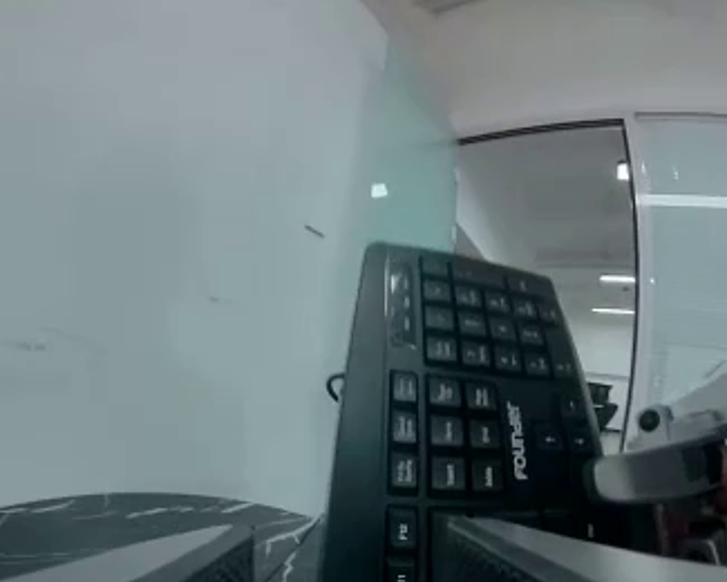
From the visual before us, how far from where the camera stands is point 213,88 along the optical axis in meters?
0.761

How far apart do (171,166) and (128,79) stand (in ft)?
0.693

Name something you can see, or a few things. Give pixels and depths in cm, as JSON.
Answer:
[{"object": "keyboard", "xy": [459, 466], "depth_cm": 13.0}]

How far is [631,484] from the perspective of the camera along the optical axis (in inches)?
4.78

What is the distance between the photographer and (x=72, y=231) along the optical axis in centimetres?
50.7

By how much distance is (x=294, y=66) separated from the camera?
0.979 meters

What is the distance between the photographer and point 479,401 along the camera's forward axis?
14.9 centimetres

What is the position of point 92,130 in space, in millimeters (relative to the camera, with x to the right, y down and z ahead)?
(-505, -331, 534)

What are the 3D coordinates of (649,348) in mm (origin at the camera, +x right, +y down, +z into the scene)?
(1190, 182, 1155)

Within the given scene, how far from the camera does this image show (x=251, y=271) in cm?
83.9

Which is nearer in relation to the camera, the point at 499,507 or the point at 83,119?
the point at 499,507

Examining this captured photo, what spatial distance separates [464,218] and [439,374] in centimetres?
273.2

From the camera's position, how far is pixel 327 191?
1.080 meters

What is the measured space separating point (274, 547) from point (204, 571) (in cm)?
54.0

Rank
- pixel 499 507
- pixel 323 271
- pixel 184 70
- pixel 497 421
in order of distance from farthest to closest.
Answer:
pixel 323 271
pixel 184 70
pixel 497 421
pixel 499 507

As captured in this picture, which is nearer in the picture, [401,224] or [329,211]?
[329,211]

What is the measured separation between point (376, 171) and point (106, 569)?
136.5cm

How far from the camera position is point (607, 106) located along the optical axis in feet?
4.901
